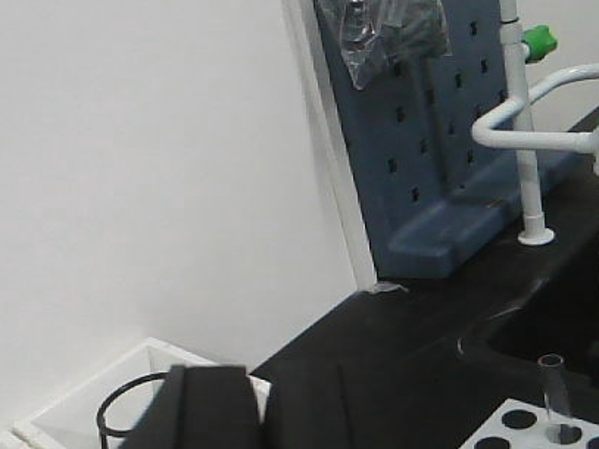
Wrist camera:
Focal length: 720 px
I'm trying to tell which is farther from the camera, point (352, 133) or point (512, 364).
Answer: Point (352, 133)
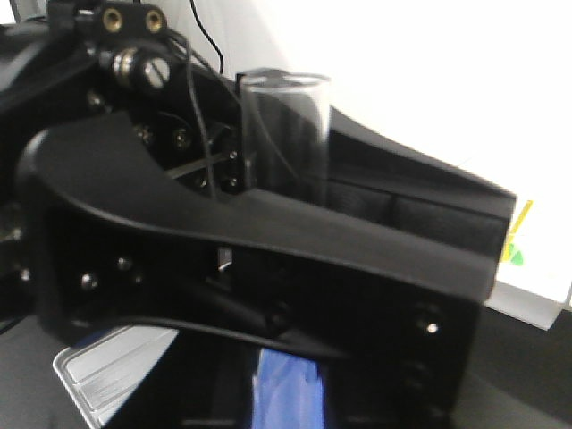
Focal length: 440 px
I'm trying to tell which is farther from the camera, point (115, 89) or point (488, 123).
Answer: Point (488, 123)
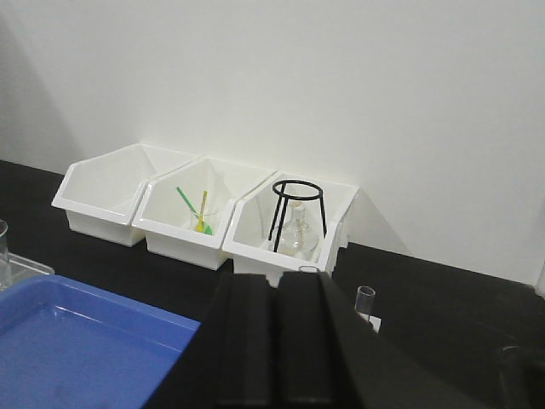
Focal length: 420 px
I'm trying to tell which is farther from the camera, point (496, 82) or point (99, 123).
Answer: Point (99, 123)
